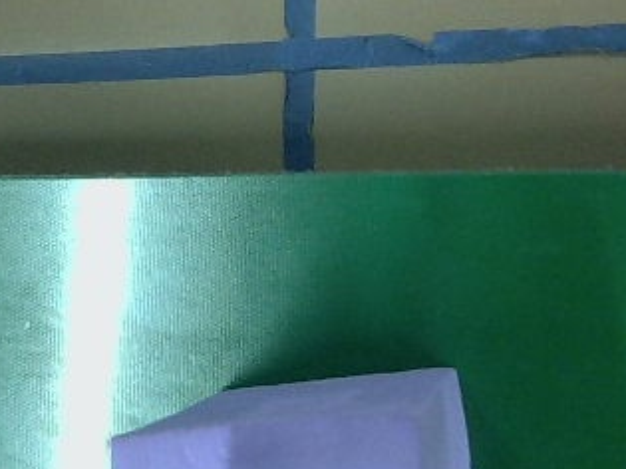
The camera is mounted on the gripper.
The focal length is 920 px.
What's the depth to the surface at (221, 426)? Use cm. A rough figure will do. roughly 17 cm
Which is the closer of the two, the surface at (529, 179) or the surface at (605, 126)? the surface at (529, 179)
The surface at (128, 179): less than 17 cm from camera? (yes/no) no
